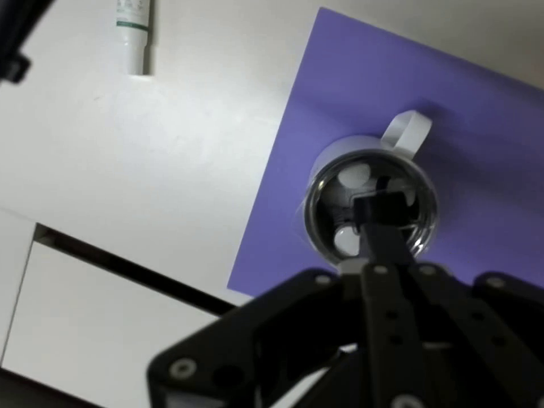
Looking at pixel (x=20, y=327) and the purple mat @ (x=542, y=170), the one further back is pixel (x=20, y=327).
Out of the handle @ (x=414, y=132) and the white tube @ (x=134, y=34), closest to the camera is the handle.
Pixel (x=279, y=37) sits 329 mm from the camera.
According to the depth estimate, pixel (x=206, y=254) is 390 mm from the camera.
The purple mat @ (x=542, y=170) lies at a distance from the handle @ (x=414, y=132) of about 150 mm.
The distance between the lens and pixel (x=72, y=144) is 377 mm.
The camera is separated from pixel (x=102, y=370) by 440 mm.
